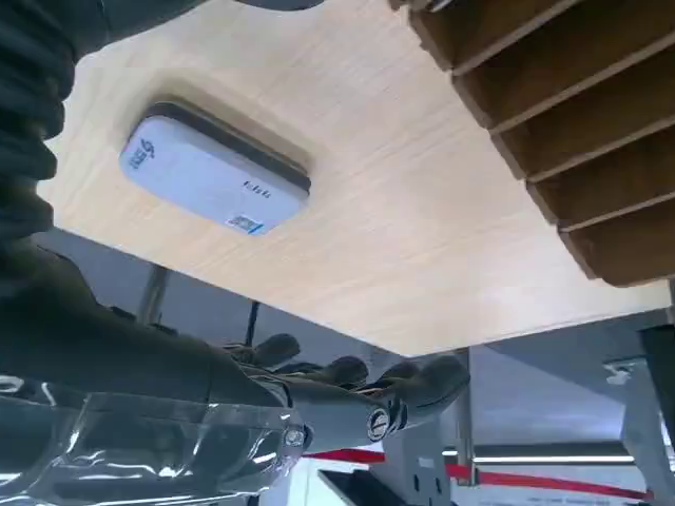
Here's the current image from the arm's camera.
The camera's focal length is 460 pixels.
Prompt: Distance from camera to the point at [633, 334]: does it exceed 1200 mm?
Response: yes

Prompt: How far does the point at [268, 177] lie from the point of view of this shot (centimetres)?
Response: about 33.9 cm

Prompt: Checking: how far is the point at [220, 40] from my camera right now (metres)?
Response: about 0.269 m

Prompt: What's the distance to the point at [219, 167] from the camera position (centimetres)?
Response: about 32.7 cm

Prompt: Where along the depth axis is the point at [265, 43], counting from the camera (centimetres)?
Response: about 26.8 cm

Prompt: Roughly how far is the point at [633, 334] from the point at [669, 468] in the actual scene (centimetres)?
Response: about 98.8 cm

